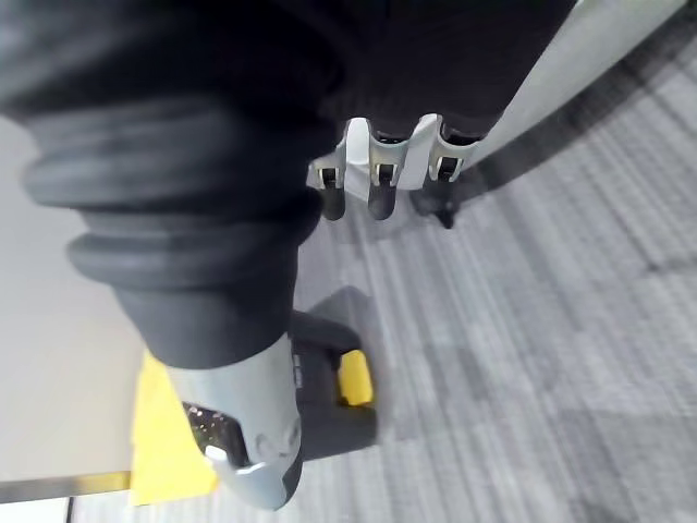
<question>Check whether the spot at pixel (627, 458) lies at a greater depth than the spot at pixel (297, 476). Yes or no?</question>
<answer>Yes.</answer>
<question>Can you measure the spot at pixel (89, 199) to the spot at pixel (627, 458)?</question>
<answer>About 24.7 inches, straight-line.</answer>
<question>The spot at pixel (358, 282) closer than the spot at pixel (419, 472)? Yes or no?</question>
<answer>No.</answer>
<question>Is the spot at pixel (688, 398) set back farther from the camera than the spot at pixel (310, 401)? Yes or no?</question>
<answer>No.</answer>
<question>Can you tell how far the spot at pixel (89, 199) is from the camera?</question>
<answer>It's roughly 1.6 inches from the lens.</answer>
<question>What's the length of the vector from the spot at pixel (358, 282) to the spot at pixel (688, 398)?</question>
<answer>It comes to 24.3 inches.</answer>
